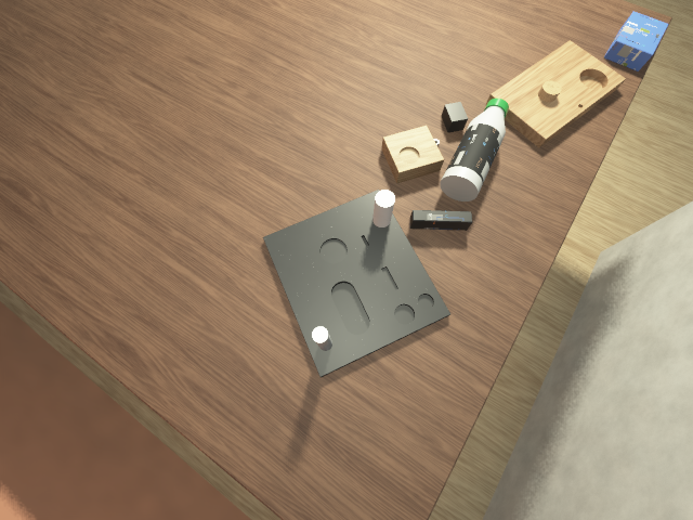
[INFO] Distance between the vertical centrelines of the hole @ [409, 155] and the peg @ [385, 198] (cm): 9.5
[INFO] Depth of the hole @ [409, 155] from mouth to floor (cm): 0.4
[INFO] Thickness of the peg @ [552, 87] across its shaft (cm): 2.6
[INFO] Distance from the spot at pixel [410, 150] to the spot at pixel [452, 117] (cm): 8.0
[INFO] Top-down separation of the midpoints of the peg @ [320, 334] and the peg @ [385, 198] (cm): 16.9
